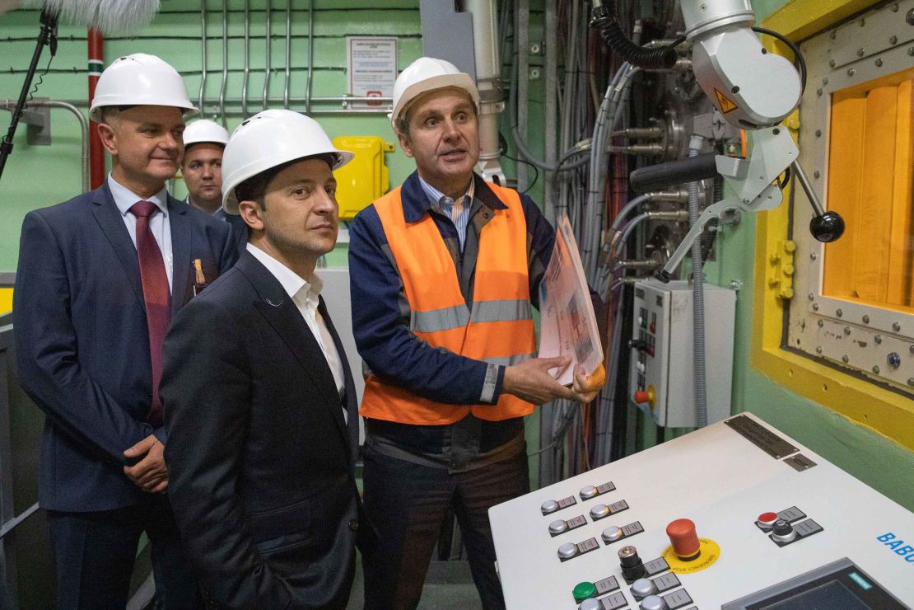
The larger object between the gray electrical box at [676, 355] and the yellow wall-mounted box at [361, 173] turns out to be the gray electrical box.
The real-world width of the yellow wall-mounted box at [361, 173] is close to 0.2 metres.
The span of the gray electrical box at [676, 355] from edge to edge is 0.3 metres.
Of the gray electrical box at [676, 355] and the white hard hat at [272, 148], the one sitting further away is the gray electrical box.
